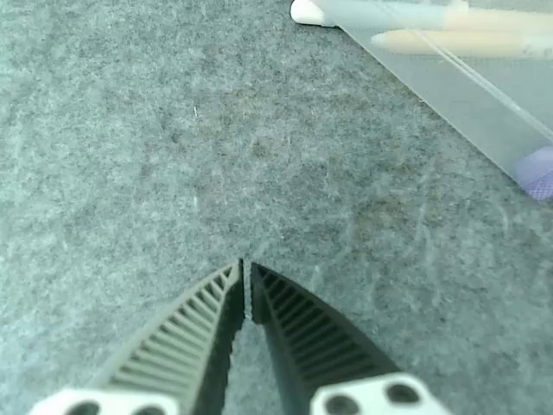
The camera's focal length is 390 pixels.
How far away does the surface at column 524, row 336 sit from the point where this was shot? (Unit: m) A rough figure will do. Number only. 0.15
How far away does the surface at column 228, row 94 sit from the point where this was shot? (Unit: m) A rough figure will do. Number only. 0.18
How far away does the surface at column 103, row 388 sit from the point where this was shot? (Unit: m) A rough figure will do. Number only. 0.08
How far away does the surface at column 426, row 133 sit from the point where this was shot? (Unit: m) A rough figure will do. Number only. 0.17
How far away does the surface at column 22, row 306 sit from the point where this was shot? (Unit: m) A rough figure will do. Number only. 0.15
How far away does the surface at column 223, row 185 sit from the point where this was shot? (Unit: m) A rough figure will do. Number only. 0.17
